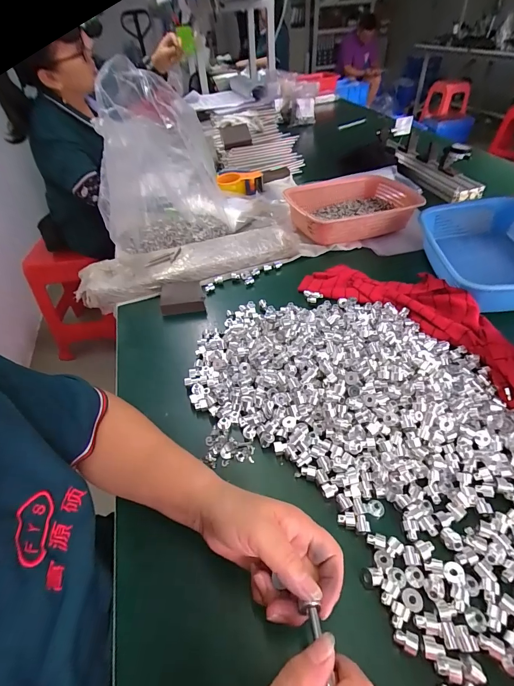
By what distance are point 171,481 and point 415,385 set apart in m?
0.31

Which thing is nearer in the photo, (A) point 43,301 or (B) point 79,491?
(B) point 79,491

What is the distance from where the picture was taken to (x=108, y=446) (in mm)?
348

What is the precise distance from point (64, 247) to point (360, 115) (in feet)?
4.35

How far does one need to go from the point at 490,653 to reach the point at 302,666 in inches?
7.12

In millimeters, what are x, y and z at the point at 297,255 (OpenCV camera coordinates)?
(87, -189, 725)

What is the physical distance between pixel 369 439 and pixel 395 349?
153 millimetres

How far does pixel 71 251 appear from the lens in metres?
1.19

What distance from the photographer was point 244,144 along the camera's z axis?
1.06 metres

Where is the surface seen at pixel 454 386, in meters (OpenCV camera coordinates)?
(0.258, 0.057, 0.436)

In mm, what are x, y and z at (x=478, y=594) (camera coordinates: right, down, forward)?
(199, 226, 300)

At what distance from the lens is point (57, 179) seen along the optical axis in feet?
3.17

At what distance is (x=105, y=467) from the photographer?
34.4 cm

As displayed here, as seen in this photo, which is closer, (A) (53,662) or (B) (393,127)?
(A) (53,662)

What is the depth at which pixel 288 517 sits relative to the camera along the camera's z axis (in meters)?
0.28

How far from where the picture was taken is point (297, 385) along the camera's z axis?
0.45 meters

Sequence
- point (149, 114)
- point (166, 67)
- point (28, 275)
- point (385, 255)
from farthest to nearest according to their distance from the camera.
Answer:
1. point (28, 275)
2. point (166, 67)
3. point (385, 255)
4. point (149, 114)

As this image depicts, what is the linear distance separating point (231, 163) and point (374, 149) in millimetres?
450

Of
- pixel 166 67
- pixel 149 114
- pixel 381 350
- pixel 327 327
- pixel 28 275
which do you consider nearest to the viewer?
pixel 381 350

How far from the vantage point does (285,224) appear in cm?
78.7

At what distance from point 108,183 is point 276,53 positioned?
1.98 m

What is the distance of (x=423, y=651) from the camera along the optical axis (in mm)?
277
